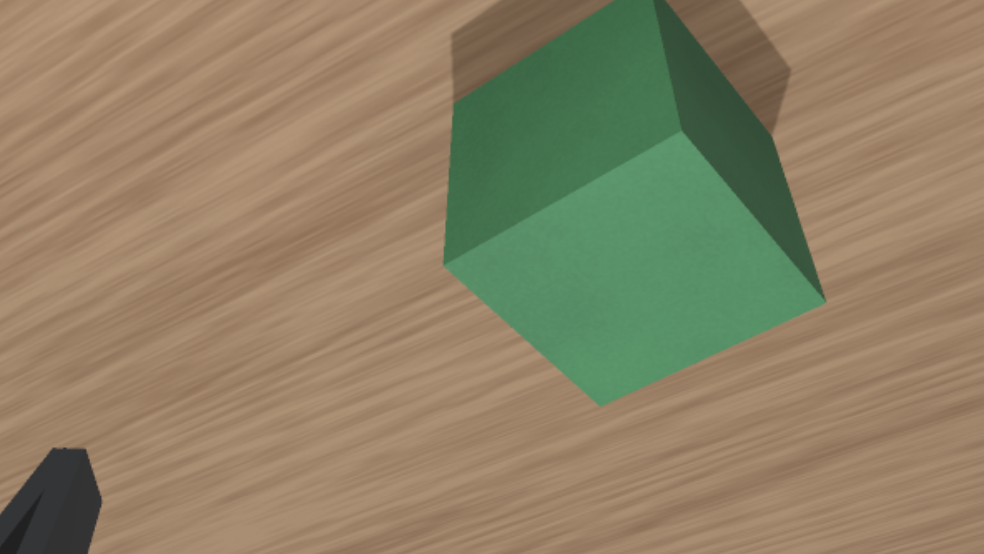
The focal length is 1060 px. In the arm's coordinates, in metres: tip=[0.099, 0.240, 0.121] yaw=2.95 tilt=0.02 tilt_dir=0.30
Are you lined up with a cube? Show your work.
Cube: at (624, 203)
Going straight down, the gripper lands at: (533, 16)
Offset right in the picture ≈ 0.012 m
Offset up in the picture ≈ -0.005 m
Picture right, in the arm's axes = (cos(yaw), sin(yaw)) = (cos(2.95), sin(2.95)) = (-0.982, 0.190)
Picture up, in the arm's axes = (-sin(yaw), cos(yaw)) = (-0.190, -0.982)
Move = offset right * picture right + offset up * picture up = 0.012 * (-0.982, 0.190) + (-0.005) * (-0.190, -0.982) = (-0.011, 0.007) m
New position = tip + move = (0.099, 0.240) + (-0.011, 0.007) = (0.088, 0.247) m
Length of the move = sqrt((-0.011)^2 + 0.007^2) = 0.013 m
Lined up (within 0.02 m)? 0.013 < 0.02, so yes
